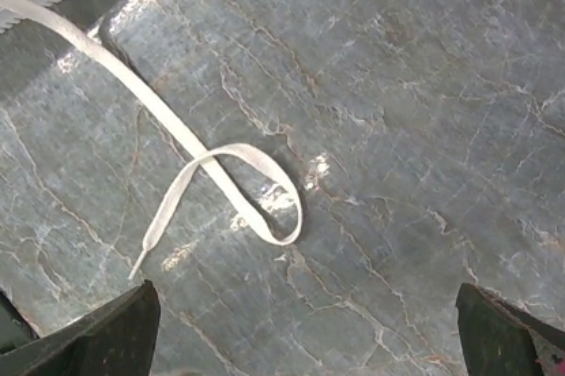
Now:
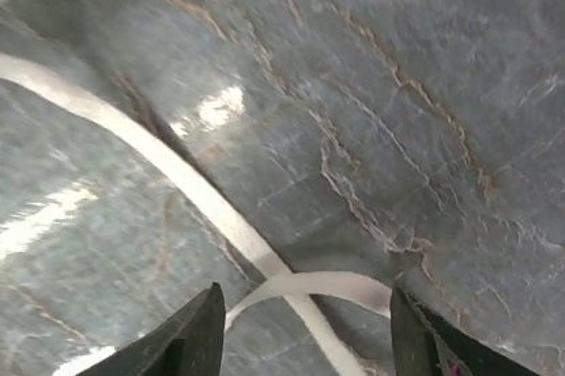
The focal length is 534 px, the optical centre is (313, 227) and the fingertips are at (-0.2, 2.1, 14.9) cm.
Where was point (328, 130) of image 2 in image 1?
[223, 60]
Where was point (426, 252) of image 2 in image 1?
[288, 133]
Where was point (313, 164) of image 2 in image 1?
[217, 82]
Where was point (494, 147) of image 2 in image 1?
[312, 61]
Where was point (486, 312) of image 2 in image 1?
[333, 174]
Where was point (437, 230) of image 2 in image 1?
[291, 117]
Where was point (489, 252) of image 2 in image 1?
[324, 129]
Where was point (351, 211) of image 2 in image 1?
[241, 110]
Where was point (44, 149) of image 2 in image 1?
[71, 88]
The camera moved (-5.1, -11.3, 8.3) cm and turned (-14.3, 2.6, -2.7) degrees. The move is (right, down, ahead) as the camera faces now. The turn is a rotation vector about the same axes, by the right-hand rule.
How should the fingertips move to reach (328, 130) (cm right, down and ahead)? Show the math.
Same point in image 1: (223, 60)
Lens distortion: small
Without the rotation = (223, 60) rotated by (14.3, -2.6, 2.7) degrees = (198, -110)
Shift in y = -110 - 130 = -240 px
Pixels from centre = -110 - 227 = -337 px
Depth = (focal length * move down - pixels from centre * move ahead) / shift = (534 * (-11.3) - (-337) * 8.3) / (-240) = (-6034.2 - (-2797.1)) / (-240) = -3237.1 / (-240) = 13.5 cm
Right of the camera = (x - centre x) * depth / focal length = (328 - 313) * 13.5 / 534 = 0.4 cm
Down from the camera = (y - centre y) * depth / focal length = (130 - 227) * 13.5 / 534 = -2.5 cm
From the fingertips = (right, down, depth) - fingertips = (0.4, -2.5, 13.5) - (-0.2, 2.1, 14.9) = (0.6, -4.6, -1.4) cm
Between the fingers? no
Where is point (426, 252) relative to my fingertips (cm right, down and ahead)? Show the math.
Same point in image 1: (288, 133)
Lens distortion: small
Without the rotation = (288, 133) rotated by (14.3, -2.6, 2.7) degrees = (269, -16)
Shift in y = -16 - 252 = -268 px
Pixels from centre = -16 - 227 = -243 px
Depth = (focal length * move down - pixels from centre * move ahead) / shift = (534 * (-11.3) - (-243) * 8.3) / (-268) = (-6034.2 - (-2016.9)) / (-268) = -4017.3 / (-268) = 15.0 cm
Right of the camera = (x - centre x) * depth / focal length = (426 - 313) * 15.0 / 534 = 3.2 cm
Down from the camera = (y - centre y) * depth / focal length = (252 - 227) * 15.0 / 534 = 0.7 cm
From the fingertips = (right, down, depth) - fingertips = (3.2, 0.7, 15.0) - (-0.2, 2.1, 14.9) = (3.4, -1.4, 0.1) cm
Between the fingers? maybe
